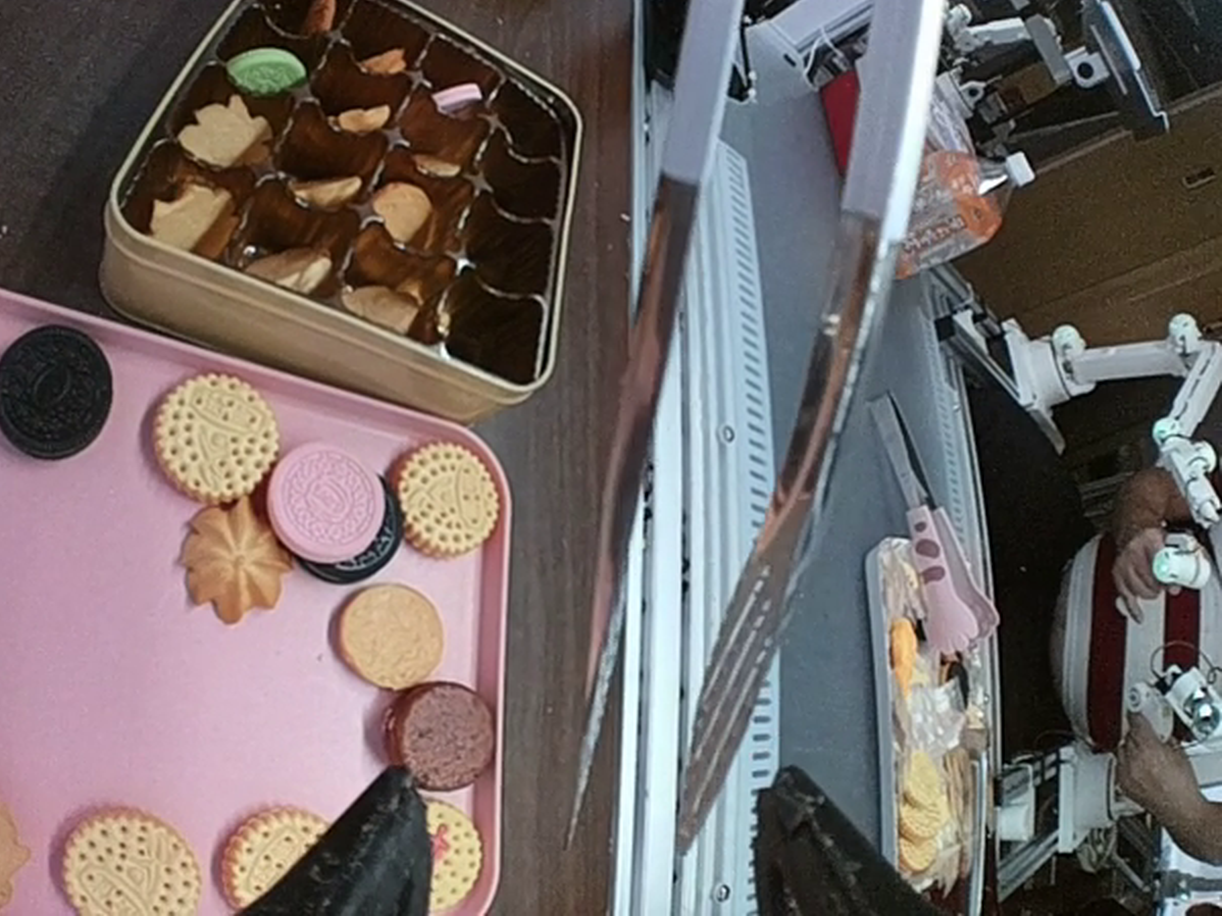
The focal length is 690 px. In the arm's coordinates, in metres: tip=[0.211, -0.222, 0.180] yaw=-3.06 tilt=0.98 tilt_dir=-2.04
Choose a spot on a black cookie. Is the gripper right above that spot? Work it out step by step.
Black cookie: at (54, 374)
Going straight down, the gripper lands at: (299, 724)
Offset right in the image ≈ -0.110 m
Offset up in the image ≈ 0.105 m
Image right, in the arm's axes = (cos(yaw), sin(yaw)) = (cos(-3.06), sin(-3.06)) = (-0.997, -0.082)
Image up, in the arm's axes = (-sin(yaw), cos(yaw)) = (0.082, -0.997)
Move = offset right × image right + offset up × image up = -0.110 × (-0.997, -0.082) + 0.105 × (0.082, -0.997) = (0.118, -0.096) m
Target = tip + move = (0.211, -0.222) + (0.118, -0.096) = (0.329, -0.318) m
Length of the move = √(0.118² + (-0.096)²) = 0.152 m
Lined up (within 0.02 m)? 0.152 ≥ 0.02, so no
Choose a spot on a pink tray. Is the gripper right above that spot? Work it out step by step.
Pink tray: at (76, 690)
Going straight down, the gripper lands at: (299, 724)
Offset right in the image ≈ -0.083 m
Offset up in the image ≈ 0.003 m
Image right, in the arm's axes = (cos(yaw), sin(yaw)) = (cos(-3.06), sin(-3.06)) = (-0.997, -0.082)
Image up, in the arm's axes = (-sin(yaw), cos(yaw)) = (0.082, -0.997)
Move = offset right × image right + offset up × image up = -0.083 × (-0.997, -0.082) + 0.003 × (0.082, -0.997) = (0.083, 0.004) m
Target = tip + move = (0.211, -0.222) + (0.083, 0.004) = (0.294, -0.218) m
Length of the move = √(0.083² + 0.004²) = 0.083 m
Lined up (within 0.02 m)? 0.083 ≥ 0.02, so no
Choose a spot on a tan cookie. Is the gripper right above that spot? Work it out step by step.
Tan cookie: at (390, 625)
Going straight down, the gripper lands at: (299, 724)
Offset right in the image ≈ 0.032 m
Offset up in the image ≈ 0.041 m
Image right, in the arm's axes = (cos(yaw), sin(yaw)) = (cos(-3.06), sin(-3.06)) = (-0.997, -0.082)
Image up, in the arm's axes = (-sin(yaw), cos(yaw)) = (0.082, -0.997)
Move = offset right × image right + offset up × image up = 0.032 × (-0.997, -0.082) + 0.041 × (0.082, -0.997) = (-0.029, -0.044) m
Target = tip + move = (0.211, -0.222) + (-0.029, -0.044) = (0.182, -0.266) m
Length of the move = √((-0.029)² + (-0.044)²) = 0.053 m
Lined up (within 0.02 m)? 0.053 ≥ 0.02, so no
